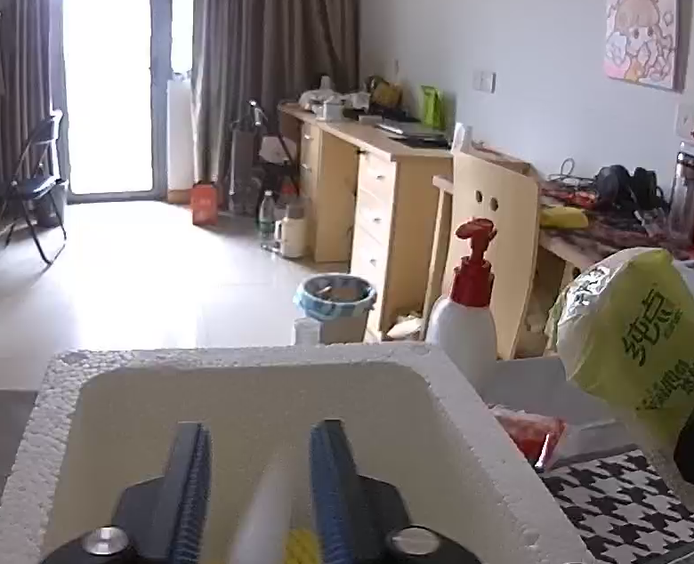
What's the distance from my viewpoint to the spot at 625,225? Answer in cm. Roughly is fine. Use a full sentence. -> The estimated depth of the spot at 625,225 from the camera is 121 centimetres.
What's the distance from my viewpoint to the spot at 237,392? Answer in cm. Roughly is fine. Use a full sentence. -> The estimated depth of the spot at 237,392 from the camera is 23 centimetres.
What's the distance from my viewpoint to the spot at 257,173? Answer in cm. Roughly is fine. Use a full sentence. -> The estimated depth of the spot at 257,173 from the camera is 319 centimetres.
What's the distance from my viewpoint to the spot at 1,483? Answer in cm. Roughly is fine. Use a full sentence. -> The estimated depth of the spot at 1,483 from the camera is 32 centimetres.
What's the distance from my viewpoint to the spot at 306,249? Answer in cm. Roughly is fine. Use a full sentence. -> The estimated depth of the spot at 306,249 from the camera is 286 centimetres.
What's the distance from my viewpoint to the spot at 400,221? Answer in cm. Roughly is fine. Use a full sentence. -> The estimated depth of the spot at 400,221 from the camera is 187 centimetres.
